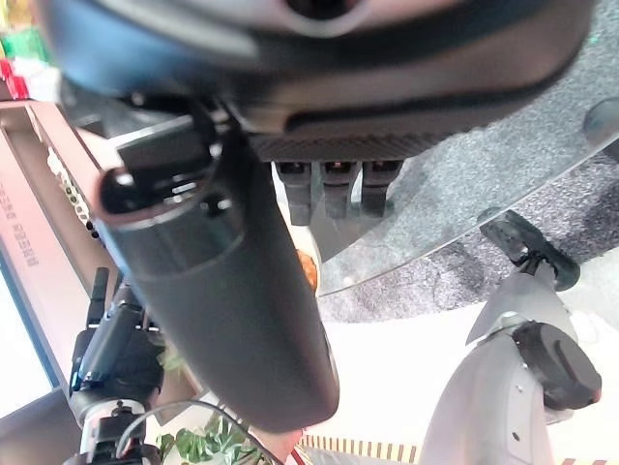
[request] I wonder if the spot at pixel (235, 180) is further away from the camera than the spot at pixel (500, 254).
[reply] No
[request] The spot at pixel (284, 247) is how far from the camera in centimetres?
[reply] 8.1 cm
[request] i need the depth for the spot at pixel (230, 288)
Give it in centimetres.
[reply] 7.2 cm
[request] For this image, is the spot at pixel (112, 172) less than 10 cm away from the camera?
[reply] Yes
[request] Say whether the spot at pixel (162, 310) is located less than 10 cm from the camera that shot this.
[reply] Yes
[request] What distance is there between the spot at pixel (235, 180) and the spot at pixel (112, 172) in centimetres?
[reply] 2.5 cm
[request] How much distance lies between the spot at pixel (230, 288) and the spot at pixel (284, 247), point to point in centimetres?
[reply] 1.8 cm
